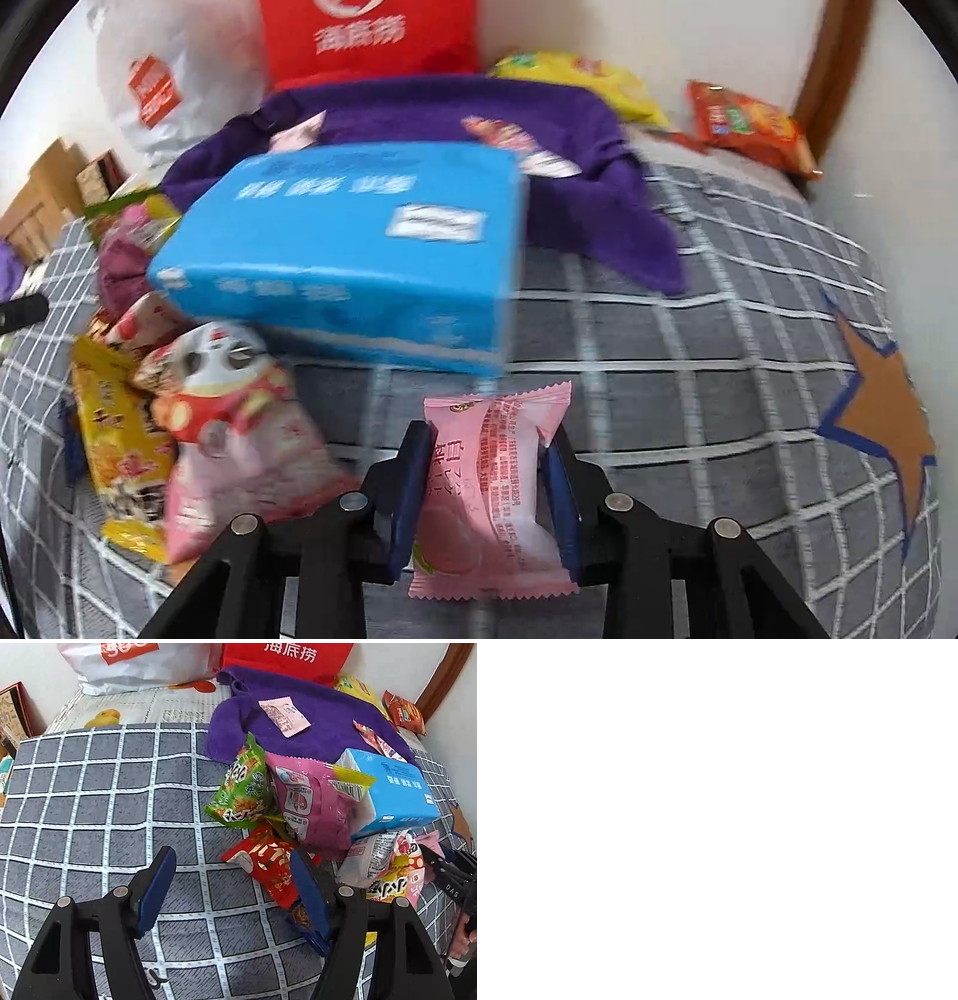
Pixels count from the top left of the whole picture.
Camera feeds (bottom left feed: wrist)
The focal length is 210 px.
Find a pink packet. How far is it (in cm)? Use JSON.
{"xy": [308, 804], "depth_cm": 14.7}
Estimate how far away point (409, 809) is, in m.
0.17
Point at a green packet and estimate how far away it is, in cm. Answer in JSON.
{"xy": [243, 791], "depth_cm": 15.8}
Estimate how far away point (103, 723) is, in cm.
23.5
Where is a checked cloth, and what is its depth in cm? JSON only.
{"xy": [100, 798], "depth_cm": 17.6}
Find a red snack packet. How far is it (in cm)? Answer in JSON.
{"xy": [267, 865], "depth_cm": 15.0}
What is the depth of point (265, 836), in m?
0.17
